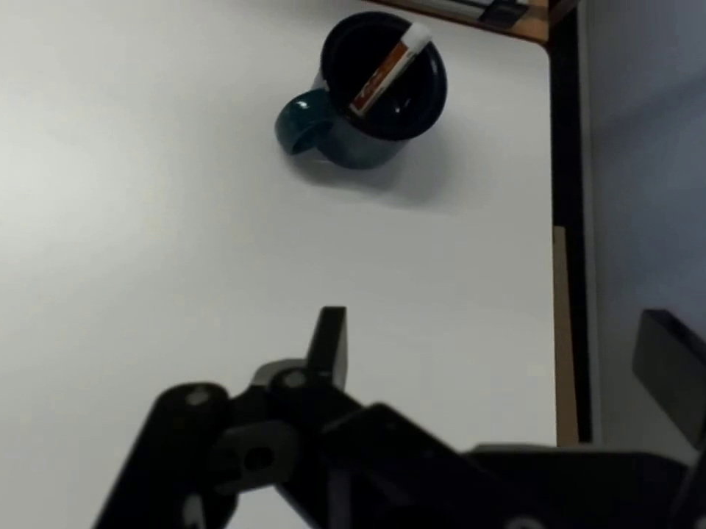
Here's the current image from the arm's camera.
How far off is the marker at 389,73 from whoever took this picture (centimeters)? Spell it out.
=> Forty-three centimetres.
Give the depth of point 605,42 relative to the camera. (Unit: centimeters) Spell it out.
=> One hundred forty-six centimetres.
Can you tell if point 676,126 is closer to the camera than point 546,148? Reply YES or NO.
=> NO.
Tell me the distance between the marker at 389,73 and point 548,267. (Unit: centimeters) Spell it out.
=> Twenty-five centimetres.
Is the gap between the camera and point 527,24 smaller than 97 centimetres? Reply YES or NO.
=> YES.
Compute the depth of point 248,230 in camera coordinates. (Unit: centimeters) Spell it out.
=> Forty-six centimetres.
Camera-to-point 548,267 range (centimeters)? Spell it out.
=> Fifty-three centimetres.
